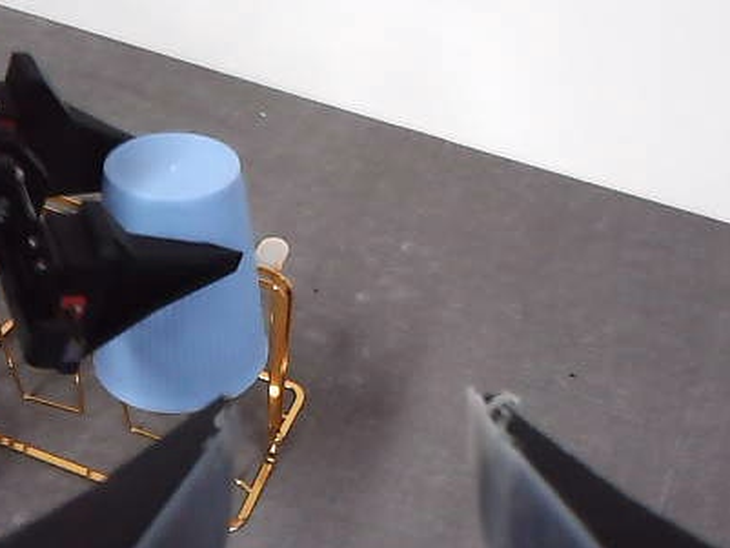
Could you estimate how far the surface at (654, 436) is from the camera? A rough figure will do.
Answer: From the lens, the surface at (654, 436) is about 637 millimetres away.
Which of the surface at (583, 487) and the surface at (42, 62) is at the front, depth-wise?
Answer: Between the surface at (583, 487) and the surface at (42, 62), the one more in the foreground is the surface at (583, 487).
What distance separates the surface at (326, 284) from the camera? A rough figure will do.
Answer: The surface at (326, 284) sits 702 millimetres from the camera.
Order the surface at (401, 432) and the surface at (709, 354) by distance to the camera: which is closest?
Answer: Between the surface at (709, 354) and the surface at (401, 432), the nearer to the camera turns out to be the surface at (401, 432).
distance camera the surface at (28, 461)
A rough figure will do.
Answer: The range from the camera to the surface at (28, 461) is 542 millimetres.
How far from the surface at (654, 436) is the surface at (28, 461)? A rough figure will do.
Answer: From the surface at (28, 461) to the surface at (654, 436) it is 453 millimetres.
